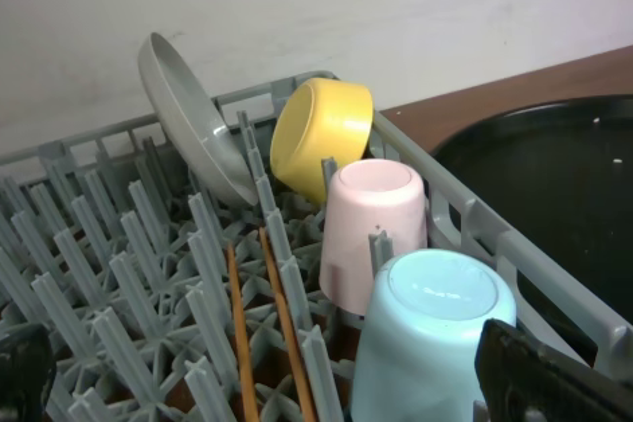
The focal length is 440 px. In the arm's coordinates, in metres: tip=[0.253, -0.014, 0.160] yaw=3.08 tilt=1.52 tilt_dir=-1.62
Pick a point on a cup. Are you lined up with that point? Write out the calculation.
Cup: at (438, 293)
Going straight down, the gripper lands: below the image
Offset right in the image ~ 0.059 m
Offset up in the image ~ 0.071 m
Image right, in the arm's axes = (cos(yaw), sin(yaw)) = (cos(3.08), sin(3.08)) = (-0.998, 0.062)
Image up, in the arm's axes = (-sin(yaw), cos(yaw)) = (-0.062, -0.998)
Move = offset right * image right + offset up * image up = 0.059 * (-0.998, 0.062) + 0.071 * (-0.062, -0.998) = (-0.063, -0.067) m
New position = tip + move = (0.253, -0.014) + (-0.063, -0.067) = (0.190, -0.081) m
Length of the move = sqrt((-0.063)**2 + (-0.067)**2) = 0.092 m
Lined up (within 0.02 m)? 0.092 >= 0.02, so no
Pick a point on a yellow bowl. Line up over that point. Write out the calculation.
Yellow bowl: at (323, 129)
Going straight down, the gripper lands: below the image
Offset right in the image ~ 0.032 m
Offset up in the image ~ 0.266 m
Image right, in the arm's axes = (cos(yaw), sin(yaw)) = (cos(3.08), sin(3.08)) = (-0.998, 0.062)
Image up, in the arm's axes = (-sin(yaw), cos(yaw)) = (-0.062, -0.998)
Move = offset right * image right + offset up * image up = 0.032 * (-0.998, 0.062) + 0.266 * (-0.062, -0.998) = (-0.048, -0.263) m
New position = tip + move = (0.253, -0.014) + (-0.048, -0.263) = (0.205, -0.277) m
Length of the move = sqrt((-0.048)**2 + (-0.263)**2) = 0.267 m
Already lined up (within 0.02 m)? 0.267 >= 0.02, so no
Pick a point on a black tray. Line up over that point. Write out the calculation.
Black tray: at (579, 165)
Going straight down, the gripper lands: below the image
Offset right in the image ~ 0.263 m
Offset up in the image ~ 0.298 m
Image right, in the arm's axes = (cos(yaw), sin(yaw)) = (cos(3.08), sin(3.08)) = (-0.998, 0.062)
Image up, in the arm's axes = (-sin(yaw), cos(yaw)) = (-0.062, -0.998)
Move = offset right * image right + offset up * image up = 0.263 * (-0.998, 0.062) + 0.298 * (-0.062, -0.998) = (-0.281, -0.281) m
New position = tip + move = (0.253, -0.014) + (-0.281, -0.281) = (-0.028, -0.295) m
Length of the move = sqrt((-0.281)**2 + (-0.281)**2) = 0.397 m
Already lined up (within 0.02 m)? 0.397 >= 0.02, so no
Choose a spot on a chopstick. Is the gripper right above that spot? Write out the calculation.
Chopstick: at (289, 344)
Going straight down, the gripper lands: below the image
Offset right in the image ~ -0.018 m
Offset up in the image ~ 0.131 m
Image right, in the arm's axes = (cos(yaw), sin(yaw)) = (cos(3.08), sin(3.08)) = (-0.998, 0.062)
Image up, in the arm's axes = (-sin(yaw), cos(yaw)) = (-0.062, -0.998)
Move = offset right * image right + offset up * image up = -0.018 * (-0.998, 0.062) + 0.131 * (-0.062, -0.998) = (0.010, -0.132) m
New position = tip + move = (0.253, -0.014) + (0.010, -0.132) = (0.263, -0.146) m
Length of the move = sqrt(0.010**2 + (-0.132)**2) = 0.132 m
Lined up (within 0.02 m)? 0.132 >= 0.02, so no
